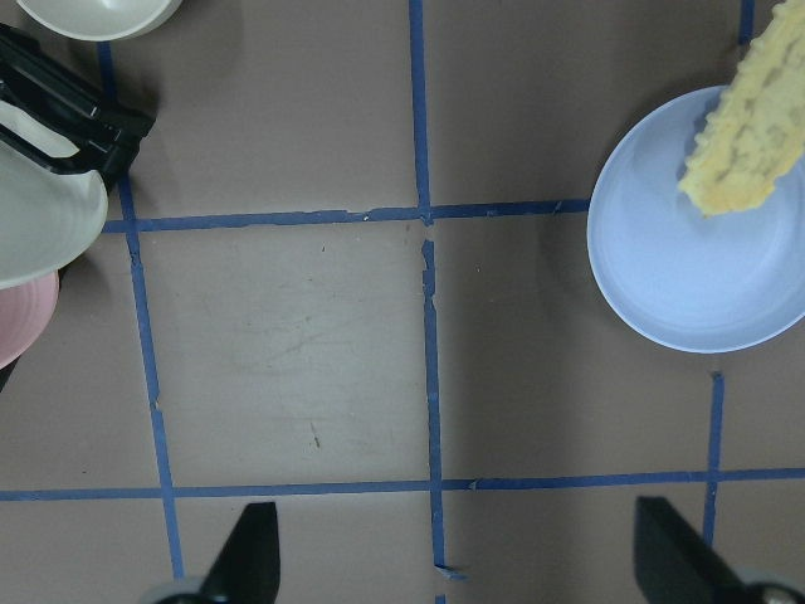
My fingers vs the plate seen at (713, 283): how far apart, left to right? Answer in m.
Right by 0.234 metres
In the image, to point at the plate seen at (713, 283), up or down for the end effector?
Up
What is the remaining forward travel for the fingers to reach the plate seen at (713, 283)? Answer in m.
0.311 metres
